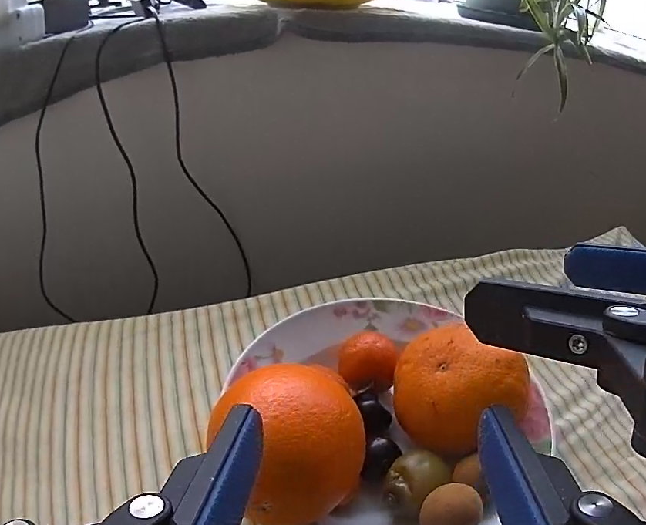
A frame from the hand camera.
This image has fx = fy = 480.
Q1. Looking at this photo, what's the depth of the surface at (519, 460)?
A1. Its depth is about 3.4 in.

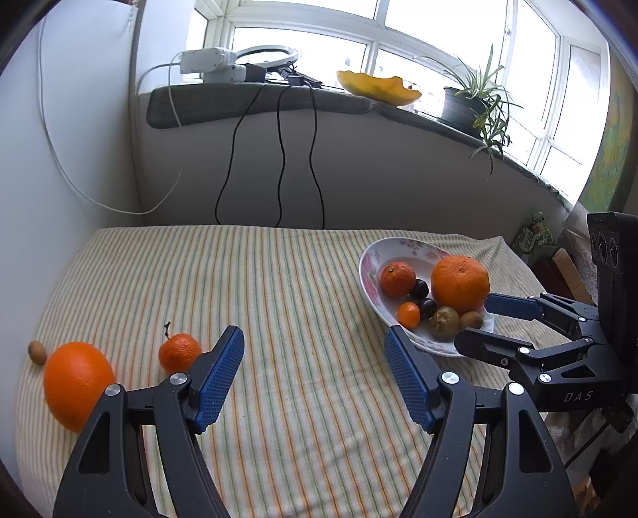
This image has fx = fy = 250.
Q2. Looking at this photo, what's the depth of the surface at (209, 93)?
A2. Its depth is about 12.7 in.

